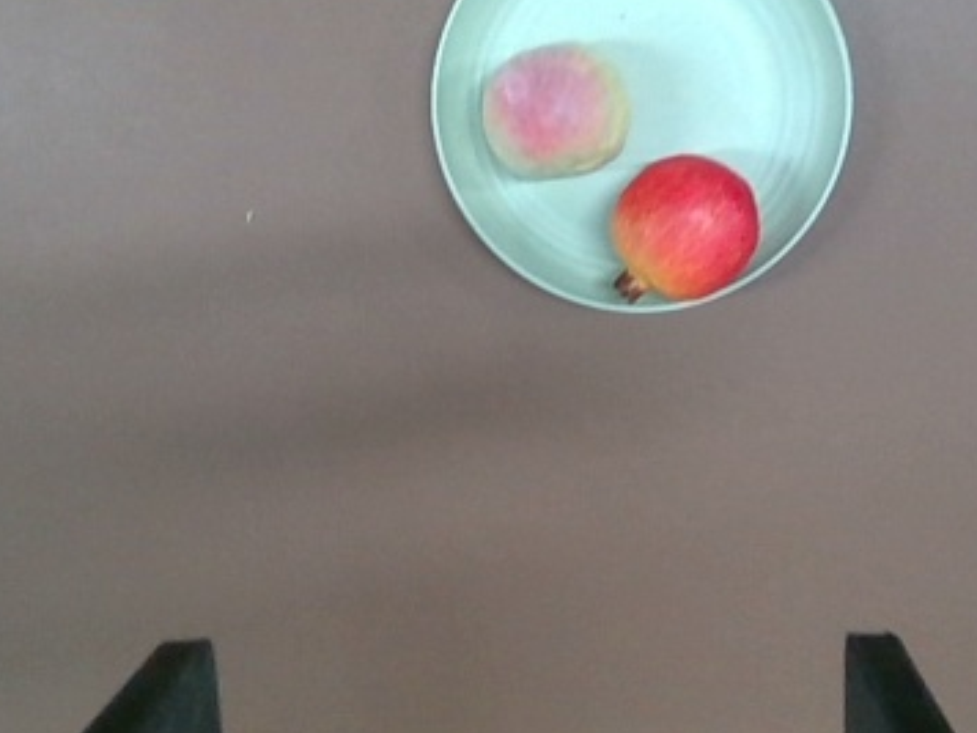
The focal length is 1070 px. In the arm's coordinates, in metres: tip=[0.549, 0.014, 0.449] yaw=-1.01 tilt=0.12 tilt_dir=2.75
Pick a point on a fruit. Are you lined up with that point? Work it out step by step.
Fruit: at (684, 226)
Spot straight below the gripper: (647, 248)
Error right in the picture ≈ 0.019 m
Error up in the picture ≈ 0.012 m
Picture right, in the arm's axes = (cos(yaw), sin(yaw)) = (cos(-1.01), sin(-1.01)) = (0.532, -0.847)
Picture up, in the arm's axes = (-sin(yaw), cos(yaw)) = (0.847, 0.532)
Move = error right · picture right + error up · picture up = 0.019 · (0.532, -0.847) + 0.012 · (0.847, 0.532) = (0.020, -0.010) m
New position = tip + move = (0.549, 0.014) + (0.020, -0.010) = (0.569, 0.004) m
Length of the move = √(0.020² + (-0.010)²) = 0.022 m
Lined up (within 0.02 m)? 0.022 ≥ 0.02, so no
